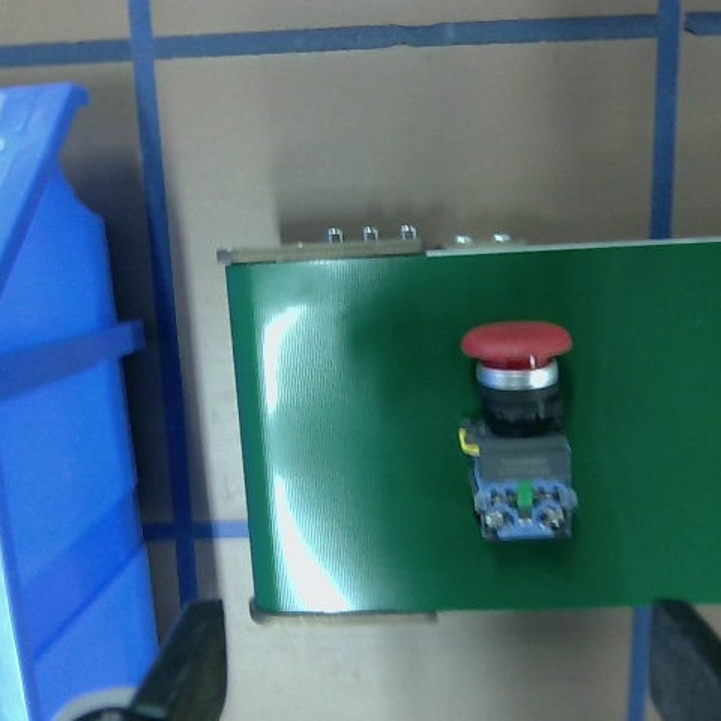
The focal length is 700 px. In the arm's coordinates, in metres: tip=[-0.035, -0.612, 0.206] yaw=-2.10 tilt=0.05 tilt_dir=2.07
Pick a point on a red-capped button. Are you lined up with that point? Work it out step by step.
Red-capped button: pixel (517, 344)
Where the gripper would land: (430, 458)
Error right in the image: about 0.034 m
Error up in the image: about 0.047 m
Image right, in the arm's axes = (cos(yaw), sin(yaw)) = (cos(-2.10), sin(-2.10)) = (-0.505, -0.863)
Image up, in the arm's axes = (-sin(yaw), cos(yaw)) = (0.863, -0.505)
Move = error right * image right + error up * image up = 0.034 * (-0.505, -0.863) + 0.047 * (0.863, -0.505) = (0.023, -0.053) m
New position = tip + move = (-0.035, -0.612) + (0.023, -0.053) = (-0.012, -0.665) m
Distance to move = sqrt(0.023^2 + (-0.053)^2) = 0.058 m
Lined up (within 0.02 m)? 0.058 >= 0.02, so no
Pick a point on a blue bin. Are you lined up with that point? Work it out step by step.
Blue bin: pixel (30, 344)
Where the gripper would land: (430, 458)
Error right in the image: about -0.145 m
Error up in the image: about 0.053 m
Image right, in the arm's axes = (cos(yaw), sin(yaw)) = (cos(-2.10), sin(-2.10)) = (-0.505, -0.863)
Image up, in the arm's axes = (-sin(yaw), cos(yaw)) = (0.863, -0.505)
Move = error right * image right + error up * image up = -0.145 * (-0.505, -0.863) + 0.053 * (0.863, -0.505) = (0.119, 0.098) m
New position = tip + move = (-0.035, -0.612) + (0.119, 0.098) = (0.084, -0.514) m
Distance to move = sqrt(0.119^2 + 0.098^2) = 0.154 m
Lined up (within 0.02 m)? 0.154 >= 0.02, so no
